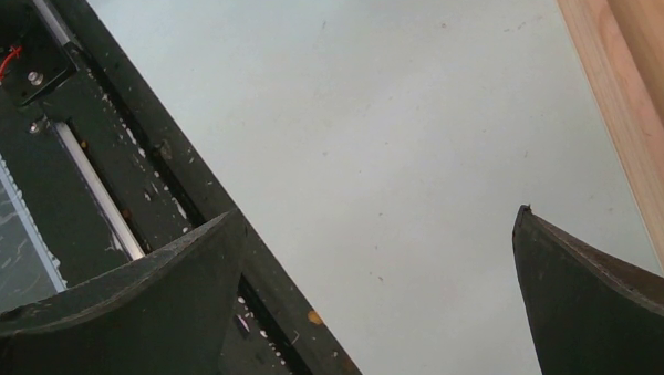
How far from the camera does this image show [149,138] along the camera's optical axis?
1.574 ft

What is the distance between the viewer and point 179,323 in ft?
0.35

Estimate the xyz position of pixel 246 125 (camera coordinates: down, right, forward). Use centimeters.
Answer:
(-5.8, -7.8, 45.1)

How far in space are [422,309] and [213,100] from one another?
27.6 cm

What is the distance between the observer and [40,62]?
52.8cm

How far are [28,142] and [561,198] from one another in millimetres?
506

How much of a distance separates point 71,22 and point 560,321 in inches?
23.77

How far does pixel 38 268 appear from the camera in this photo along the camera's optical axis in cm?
45.7

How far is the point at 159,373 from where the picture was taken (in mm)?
98

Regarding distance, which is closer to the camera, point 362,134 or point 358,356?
point 358,356

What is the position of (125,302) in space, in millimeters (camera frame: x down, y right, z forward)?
(19, -35, 86)

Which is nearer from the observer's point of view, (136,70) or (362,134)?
(362,134)

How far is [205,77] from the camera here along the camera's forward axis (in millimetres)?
480

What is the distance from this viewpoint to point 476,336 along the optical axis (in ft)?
1.13

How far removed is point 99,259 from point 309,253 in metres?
0.19

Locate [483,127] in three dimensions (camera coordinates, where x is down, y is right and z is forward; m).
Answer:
(-0.050, 0.127, 0.388)

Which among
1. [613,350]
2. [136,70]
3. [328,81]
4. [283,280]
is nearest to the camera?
[613,350]

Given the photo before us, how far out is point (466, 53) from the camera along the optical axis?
0.41 metres

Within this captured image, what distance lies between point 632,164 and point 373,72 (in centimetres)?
22.8

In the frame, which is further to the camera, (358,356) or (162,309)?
(358,356)

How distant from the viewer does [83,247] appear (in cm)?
45.0

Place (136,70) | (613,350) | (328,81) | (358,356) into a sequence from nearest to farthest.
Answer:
(613,350) → (358,356) → (328,81) → (136,70)

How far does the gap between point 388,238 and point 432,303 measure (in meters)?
0.06
